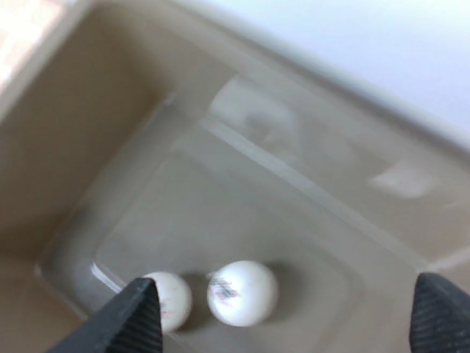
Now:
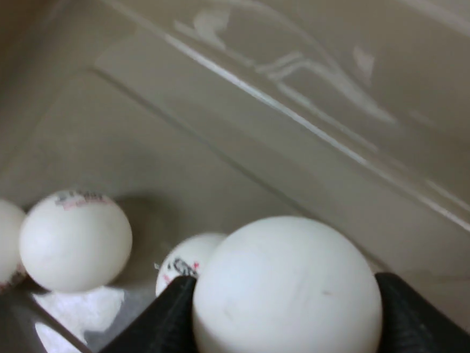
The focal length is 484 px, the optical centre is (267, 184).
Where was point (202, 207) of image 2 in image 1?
[246, 239]
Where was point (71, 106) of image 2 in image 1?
[164, 176]
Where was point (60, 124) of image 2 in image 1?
[157, 187]
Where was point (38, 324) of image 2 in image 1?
hidden
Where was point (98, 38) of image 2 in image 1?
[181, 133]
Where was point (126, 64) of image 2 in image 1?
[198, 149]
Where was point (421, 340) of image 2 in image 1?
on the gripper
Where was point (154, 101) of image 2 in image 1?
[216, 173]
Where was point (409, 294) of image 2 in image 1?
on the gripper
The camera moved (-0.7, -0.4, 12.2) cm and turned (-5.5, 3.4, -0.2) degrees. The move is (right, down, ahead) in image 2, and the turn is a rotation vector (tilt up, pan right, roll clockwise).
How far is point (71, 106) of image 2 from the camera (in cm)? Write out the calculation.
Same point in image 1: (164, 176)
Lens distortion: small
Corrected for the turn = (164, 176) rotated by (5.5, -3.4, 0.2) degrees = (133, 128)
Shift in x = 133 - 71 = 62 px
Pixels from centre = 133 - 267 = -134 px
Depth = (focal length × move right - pixels from centre × move ahead) / shift = (484 × (-0.7) - (-134) × 12.2) / 62 = (-338.8 - (-1634.8)) / 62 = 1296 / 62 = 20.9 cm
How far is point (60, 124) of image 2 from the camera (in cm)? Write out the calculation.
Same point in image 1: (157, 187)
Lens distortion: small
Corrected for the turn = (157, 187) rotated by (5.5, -3.4, 0.2) degrees = (126, 140)
Shift in x = 126 - 60 = 66 px
Pixels from centre = 126 - 267 = -141 px
Depth = (focal length × move right - pixels from centre × move ahead) / shift = (484 × (-0.7) - (-141) × 12.2) / 66 = (-338.8 - (-1720.2)) / 66 = 1381.4 / 66 = 20.9 cm
